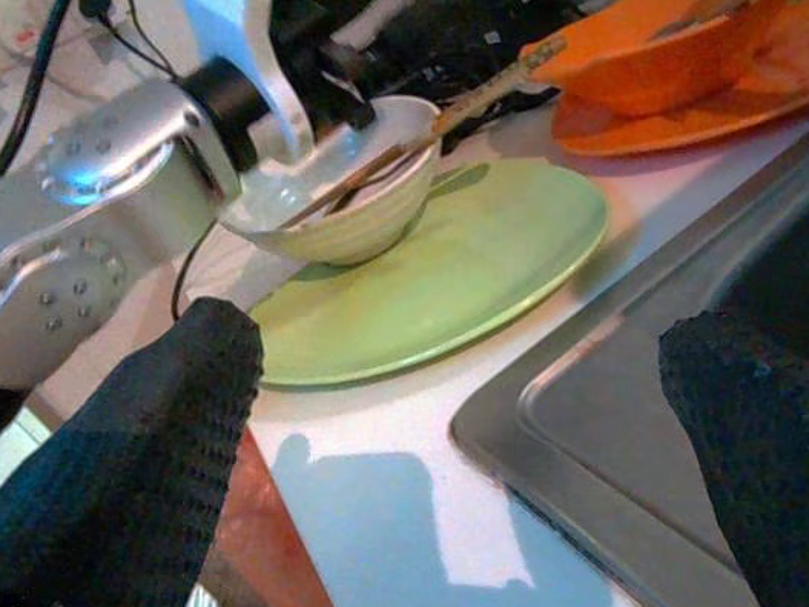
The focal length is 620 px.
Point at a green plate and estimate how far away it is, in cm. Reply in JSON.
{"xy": [508, 229], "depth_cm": 35.1}
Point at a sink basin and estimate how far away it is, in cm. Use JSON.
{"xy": [576, 426], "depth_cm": 21.0}
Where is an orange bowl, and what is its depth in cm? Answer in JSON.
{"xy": [610, 65], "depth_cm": 35.0}
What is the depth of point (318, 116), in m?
0.266
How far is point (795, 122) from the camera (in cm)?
31.7
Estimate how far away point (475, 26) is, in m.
0.658
